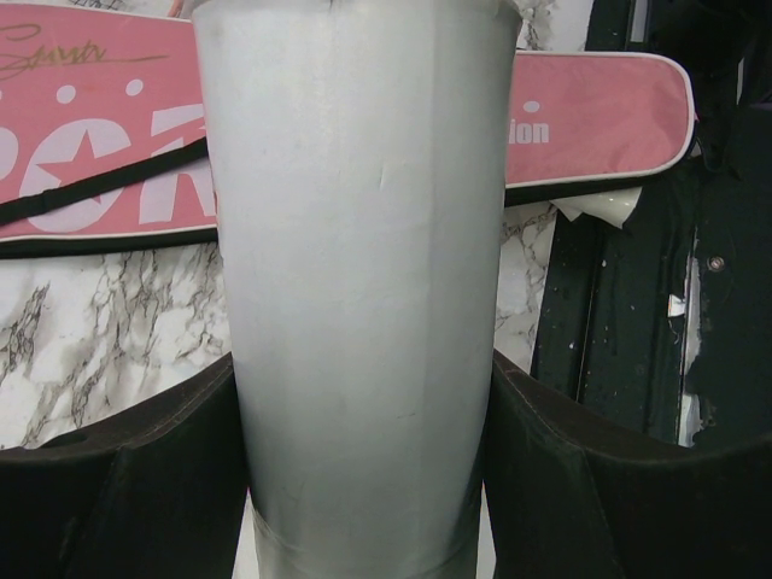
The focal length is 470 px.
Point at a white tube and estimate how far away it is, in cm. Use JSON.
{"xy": [357, 111], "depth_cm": 7.3}
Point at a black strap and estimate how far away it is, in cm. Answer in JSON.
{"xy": [33, 205], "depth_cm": 36.5}
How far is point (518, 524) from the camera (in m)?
0.10
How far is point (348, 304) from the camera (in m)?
0.08
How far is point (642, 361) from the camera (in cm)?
31.7
